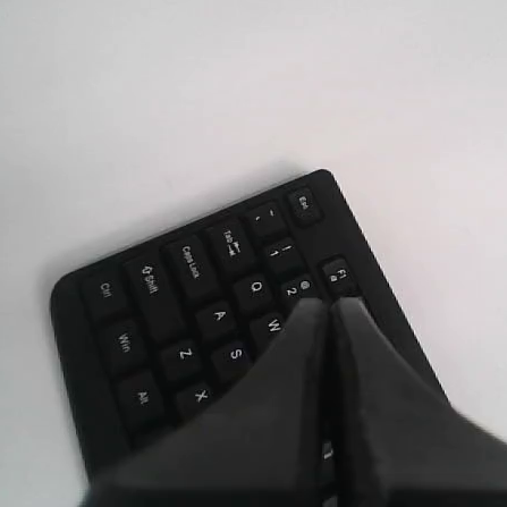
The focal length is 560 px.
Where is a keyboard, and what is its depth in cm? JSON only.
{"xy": [161, 324], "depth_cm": 23.9}
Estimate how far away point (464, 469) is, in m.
0.056
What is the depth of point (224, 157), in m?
0.285
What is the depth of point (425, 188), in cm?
28.7
